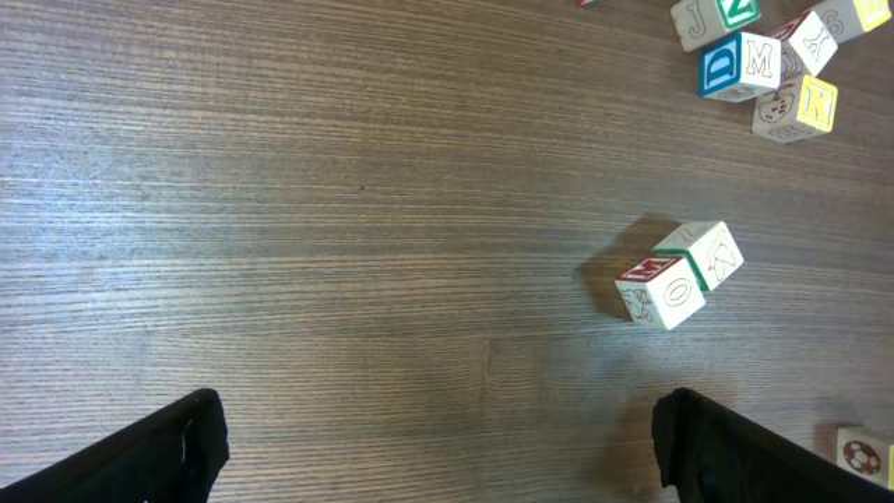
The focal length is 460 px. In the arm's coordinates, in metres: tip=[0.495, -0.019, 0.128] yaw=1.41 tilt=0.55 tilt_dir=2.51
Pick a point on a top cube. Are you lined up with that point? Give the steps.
Top cube: pixel (703, 25)
Going straight down, the gripper lands at: (372, 326)
Gap right in the picture ~ 0.189 m
Gap up in the picture ~ 0.175 m
Picture right, in the arm's axes = (cos(yaw), sin(yaw)) = (cos(1.41), sin(1.41)) = (0.160, 0.987)
Picture up, in the arm's axes = (-sin(yaw), cos(yaw)) = (-0.987, 0.160)
Move = gap right * picture right + gap up * picture up = 0.189 * (0.160, 0.987) + 0.175 * (-0.987, 0.160) = (-0.142, 0.215) m
New position = tip + move = (0.495, -0.019) + (-0.142, 0.215) = (0.353, 0.196) m
Length of the move = sqrt((-0.142)**2 + 0.215**2) = 0.258 m
Lined up (within 0.02 m)? 0.258 >= 0.02, so no
